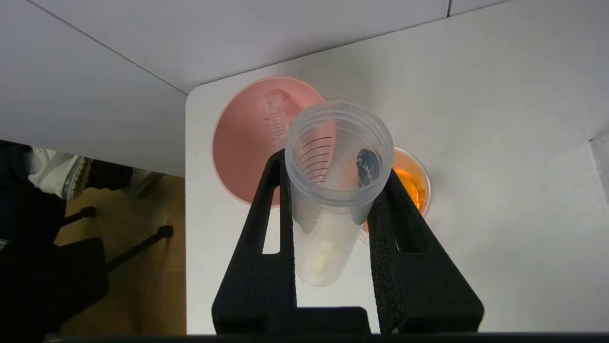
[INFO] farther from viewpoint pixel x=157, y=18 vs pixel x=377, y=147: Pixel x=157, y=18
[INFO] range to pixel x=496, y=296: 309 mm
[INFO] pixel x=425, y=257 camera depth: 76 mm
[INFO] range to pixel x=344, y=45: 415 mm
[INFO] distance pixel x=344, y=45 to pixel x=157, y=18: 231 mm
[INFO] camera-to-pixel x=366, y=288 distance: 354 mm
[INFO] pixel x=391, y=56 distance to camera: 389 mm
[INFO] straight-line distance pixel x=425, y=257 to pixel x=391, y=56: 364 mm
